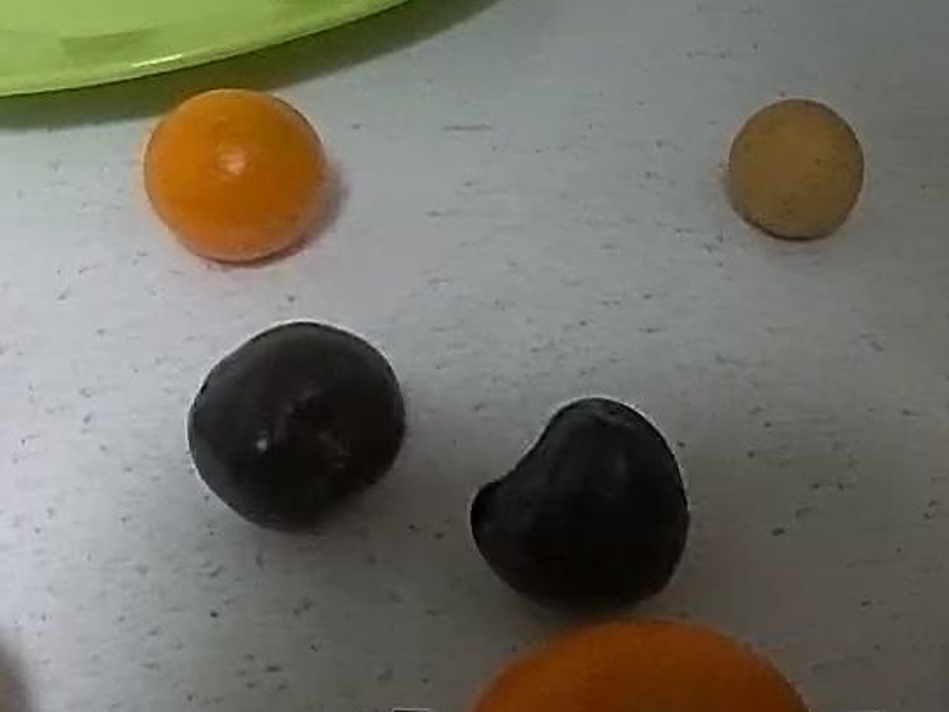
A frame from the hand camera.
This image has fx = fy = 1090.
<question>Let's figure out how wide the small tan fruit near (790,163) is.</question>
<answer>About 25mm across.</answer>
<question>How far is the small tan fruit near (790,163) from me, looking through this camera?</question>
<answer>Somewhere near 189mm.</answer>
